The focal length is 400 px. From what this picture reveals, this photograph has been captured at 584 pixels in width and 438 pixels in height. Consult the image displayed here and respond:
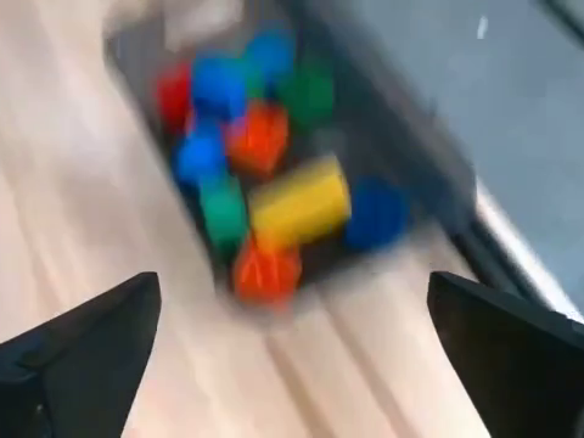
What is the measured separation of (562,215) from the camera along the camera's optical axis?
1173 millimetres

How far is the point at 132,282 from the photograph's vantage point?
0.307ft

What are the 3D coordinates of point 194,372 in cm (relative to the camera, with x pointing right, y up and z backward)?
(-6.1, -9.6, -24.0)

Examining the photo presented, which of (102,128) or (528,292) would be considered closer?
(528,292)

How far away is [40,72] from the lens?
317 mm

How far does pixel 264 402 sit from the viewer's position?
0.237 meters

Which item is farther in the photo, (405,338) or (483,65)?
(483,65)

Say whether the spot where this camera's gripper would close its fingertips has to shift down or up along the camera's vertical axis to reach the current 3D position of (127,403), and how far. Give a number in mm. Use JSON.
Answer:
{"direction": "down", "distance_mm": 22}

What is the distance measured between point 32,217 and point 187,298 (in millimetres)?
132

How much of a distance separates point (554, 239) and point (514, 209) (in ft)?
0.422

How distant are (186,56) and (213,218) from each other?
124 millimetres

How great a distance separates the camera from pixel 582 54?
138.1 centimetres

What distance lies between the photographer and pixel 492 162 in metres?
1.221

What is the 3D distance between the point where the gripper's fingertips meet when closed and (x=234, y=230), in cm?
13.1

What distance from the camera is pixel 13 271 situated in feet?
0.844

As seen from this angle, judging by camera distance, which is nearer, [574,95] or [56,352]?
[56,352]

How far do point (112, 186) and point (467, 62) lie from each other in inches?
54.03

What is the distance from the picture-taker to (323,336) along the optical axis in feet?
0.825

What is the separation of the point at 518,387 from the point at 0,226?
318mm

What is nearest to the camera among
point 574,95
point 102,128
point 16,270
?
point 16,270

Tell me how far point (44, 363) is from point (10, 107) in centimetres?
33.3

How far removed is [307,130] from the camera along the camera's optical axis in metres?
0.294

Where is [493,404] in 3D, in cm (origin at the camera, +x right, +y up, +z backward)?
(4.2, -3.9, -8.5)

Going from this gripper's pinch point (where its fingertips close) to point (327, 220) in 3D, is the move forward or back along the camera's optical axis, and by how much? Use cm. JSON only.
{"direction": "forward", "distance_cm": 13.9}

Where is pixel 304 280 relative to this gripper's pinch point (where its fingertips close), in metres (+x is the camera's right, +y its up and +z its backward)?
(0.005, -0.018, -0.130)

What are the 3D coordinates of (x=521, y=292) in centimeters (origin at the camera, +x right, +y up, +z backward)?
(13.9, -4.5, -25.0)

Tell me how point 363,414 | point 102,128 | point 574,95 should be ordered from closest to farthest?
point 363,414 < point 102,128 < point 574,95
